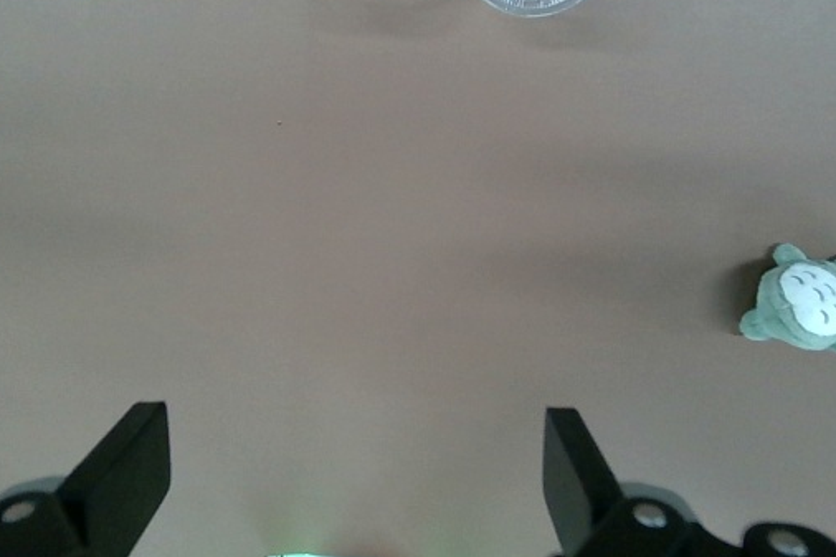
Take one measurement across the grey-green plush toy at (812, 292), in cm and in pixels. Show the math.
True span ≈ 7.6 cm
Endpoints: (802, 347), (819, 259)
Span in the image = sqrt((819 - 802)^2 + (347 - 259)^2) = 90 px
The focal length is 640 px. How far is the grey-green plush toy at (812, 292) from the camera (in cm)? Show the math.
Distance from the camera = focal length * true span / span in the image = 640 * 7.6 / 90 = 54.0 cm
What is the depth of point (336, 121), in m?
0.55
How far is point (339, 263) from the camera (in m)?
0.58
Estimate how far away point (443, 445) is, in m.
0.64
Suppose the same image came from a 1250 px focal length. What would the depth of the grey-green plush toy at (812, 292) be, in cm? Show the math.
Distance from the camera = focal length * true span / span in the image = 1250 * 7.6 / 90 = 105.6 cm
